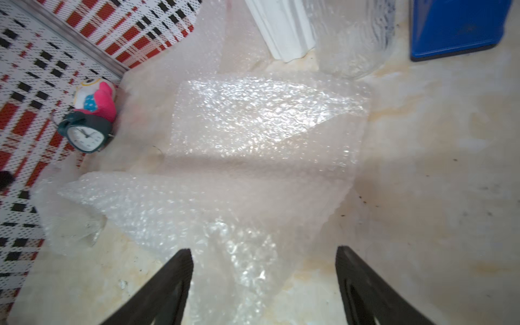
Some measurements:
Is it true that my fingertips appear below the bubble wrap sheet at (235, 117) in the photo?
yes
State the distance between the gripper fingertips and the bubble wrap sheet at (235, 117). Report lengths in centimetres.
19.9cm
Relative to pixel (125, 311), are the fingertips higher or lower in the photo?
higher
